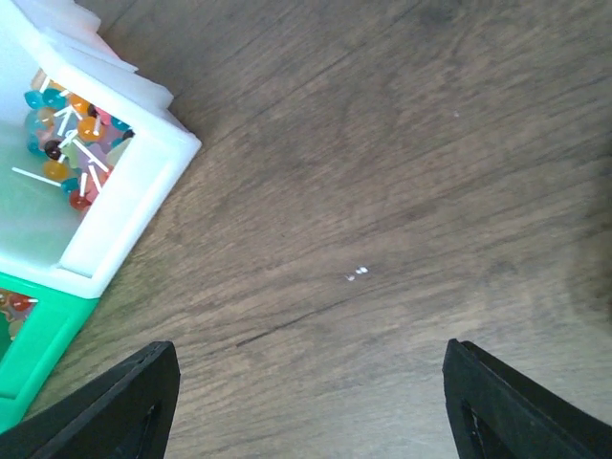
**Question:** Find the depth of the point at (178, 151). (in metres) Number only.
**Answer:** 0.189

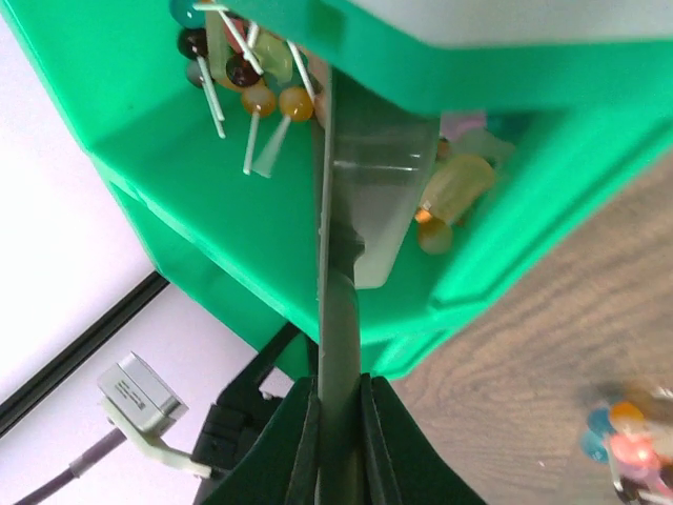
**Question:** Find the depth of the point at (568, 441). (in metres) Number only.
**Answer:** 0.263

